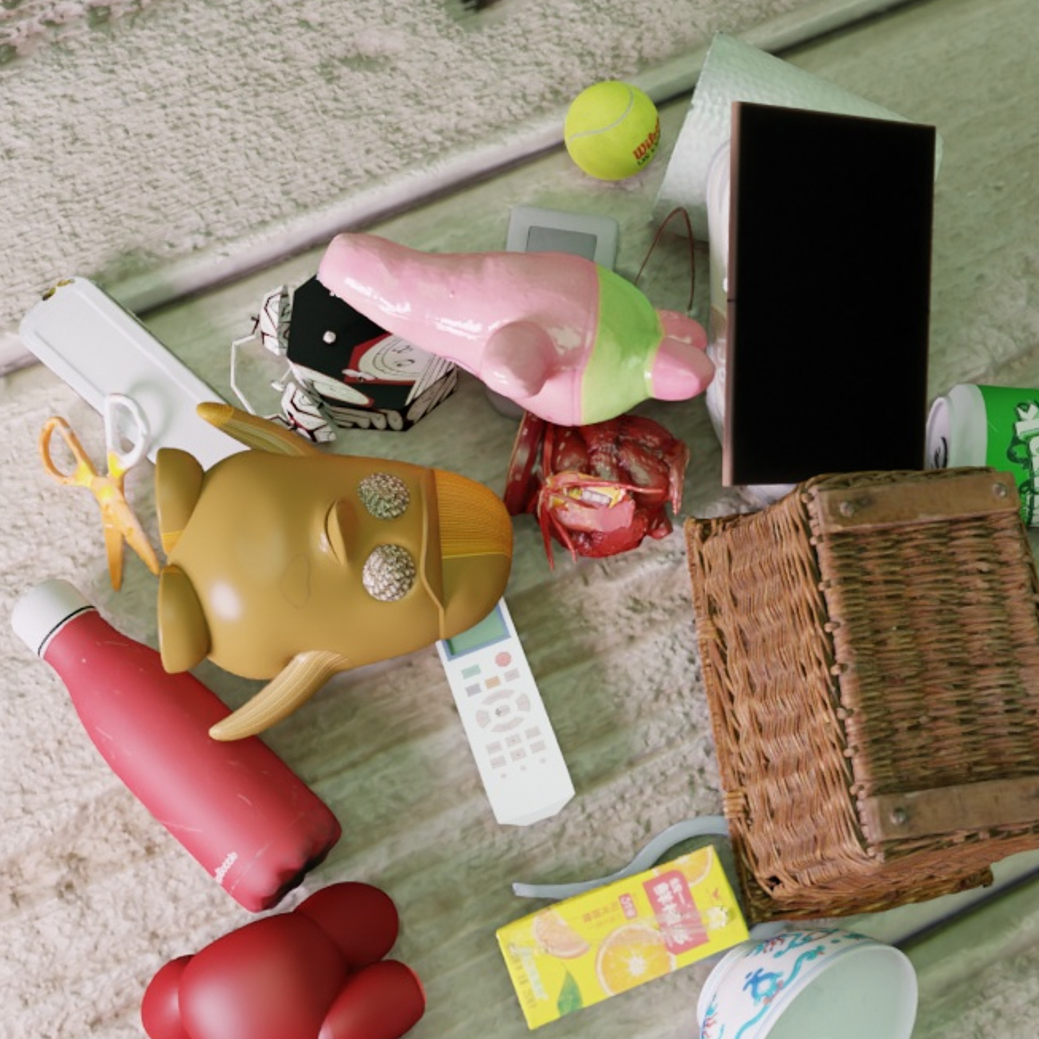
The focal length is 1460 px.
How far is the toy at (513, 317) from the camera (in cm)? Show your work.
Edge pixels: (338, 234), (636, 405)
Actual size parallel to the image plane ≈ 20.3 cm
Size in pixels = sqrt((636 - 338)^2 + (405 - 234)^2) = 344 px
Distance from the camera = focal length * actual size / size in pixels = 1460 * 20.3 / 344 = 86.2 cm
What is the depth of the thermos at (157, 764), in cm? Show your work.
Edge pixels: (21, 594), (304, 877)
Actual size parallel to the image plane ≈ 23.8 cm
Size in pixels = sqrt((304 - 21)^2 + (877 - 594)^2) = 400 px
Distance from the camera = focal length * actual size / size in pixels = 1460 * 23.8 / 400 = 86.9 cm
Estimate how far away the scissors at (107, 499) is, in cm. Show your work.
Edge pixels: (52, 414), (115, 591)
Actual size parallel to the image plane ≈ 11.8 cm
Size in pixels = sqrt((115 - 52)^2 + (591 - 414)^2) = 188 px
Distance from the camera = focal length * actual size / size in pixels = 1460 * 11.8 / 188 = 91.6 cm
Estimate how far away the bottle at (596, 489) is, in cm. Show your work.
Edge pixels: (504, 490), (683, 490)
Actual size parallel to the image plane ≈ 11.1 cm
Size in pixels = 683 - 504 = 179 px
Distance from the camera = focal length * actual size / size in pixels = 1460 * 11.1 / 179 = 90.5 cm
